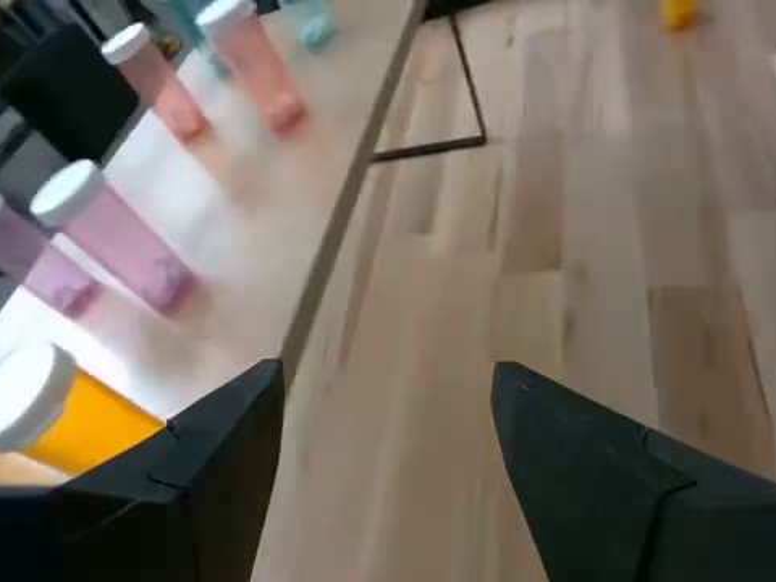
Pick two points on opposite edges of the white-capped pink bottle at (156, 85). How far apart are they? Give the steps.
True size ≈ 2.5 cm
Edges: (141, 99), (174, 70)
Size in pixels = √((174 - 141)² + (99 - 70)²) = 44 px
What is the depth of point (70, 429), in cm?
12.6
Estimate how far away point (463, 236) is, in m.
0.37
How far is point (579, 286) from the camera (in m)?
0.31
